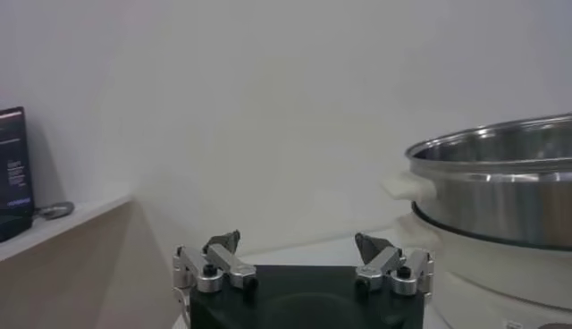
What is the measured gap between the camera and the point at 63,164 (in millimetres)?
718

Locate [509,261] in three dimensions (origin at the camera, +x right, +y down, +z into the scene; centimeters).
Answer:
(19.4, 8.0, 25.4)

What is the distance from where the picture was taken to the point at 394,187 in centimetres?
33.2

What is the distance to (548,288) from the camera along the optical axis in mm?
238

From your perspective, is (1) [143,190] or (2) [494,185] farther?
(1) [143,190]

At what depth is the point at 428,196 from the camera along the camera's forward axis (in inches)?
12.11

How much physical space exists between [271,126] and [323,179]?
169 mm

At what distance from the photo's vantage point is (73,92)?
689 mm

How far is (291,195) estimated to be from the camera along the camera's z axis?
0.691m

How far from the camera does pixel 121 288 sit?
30.00 inches

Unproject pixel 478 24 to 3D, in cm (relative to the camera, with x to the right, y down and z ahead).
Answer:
(41.2, -30.9, 62.5)

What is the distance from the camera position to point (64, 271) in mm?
762

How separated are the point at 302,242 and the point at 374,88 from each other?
386 mm

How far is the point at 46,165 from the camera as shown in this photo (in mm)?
721

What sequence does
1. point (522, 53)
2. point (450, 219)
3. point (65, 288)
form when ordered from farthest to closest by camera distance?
1. point (65, 288)
2. point (522, 53)
3. point (450, 219)

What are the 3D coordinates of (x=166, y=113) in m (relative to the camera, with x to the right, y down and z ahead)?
(-0.277, -0.130, 0.682)

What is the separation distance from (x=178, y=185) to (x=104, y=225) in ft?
0.742

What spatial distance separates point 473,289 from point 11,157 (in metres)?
0.926

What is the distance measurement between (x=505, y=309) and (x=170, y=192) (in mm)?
658

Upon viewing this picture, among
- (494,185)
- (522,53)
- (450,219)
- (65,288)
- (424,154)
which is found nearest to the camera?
(494,185)

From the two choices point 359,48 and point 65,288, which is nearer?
point 359,48

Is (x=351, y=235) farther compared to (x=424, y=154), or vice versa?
(x=351, y=235)

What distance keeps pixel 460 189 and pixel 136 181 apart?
0.685 meters
